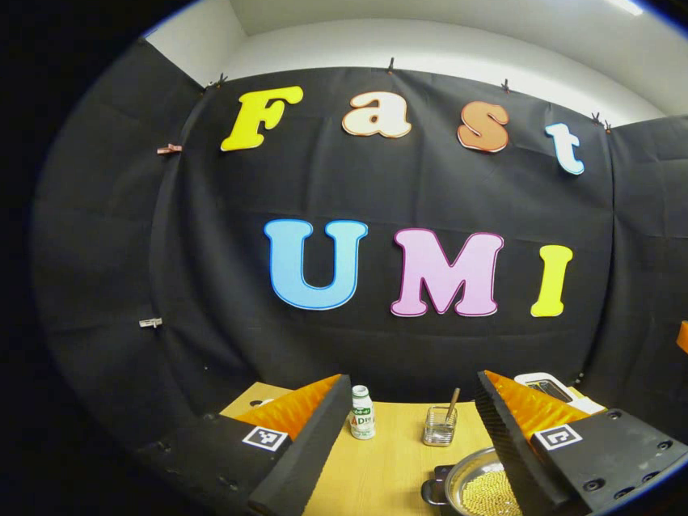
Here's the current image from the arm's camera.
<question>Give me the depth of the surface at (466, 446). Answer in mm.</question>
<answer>429 millimetres from the camera.</answer>
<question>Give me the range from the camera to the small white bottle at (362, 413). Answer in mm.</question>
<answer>Roughly 512 millimetres from the viewpoint.</answer>
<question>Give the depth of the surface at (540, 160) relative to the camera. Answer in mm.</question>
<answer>Its depth is about 662 millimetres.</answer>
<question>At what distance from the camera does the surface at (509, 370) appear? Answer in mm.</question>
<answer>The camera is 664 millimetres from the surface at (509, 370).</answer>
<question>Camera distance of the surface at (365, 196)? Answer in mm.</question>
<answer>It's roughly 746 millimetres from the lens.</answer>
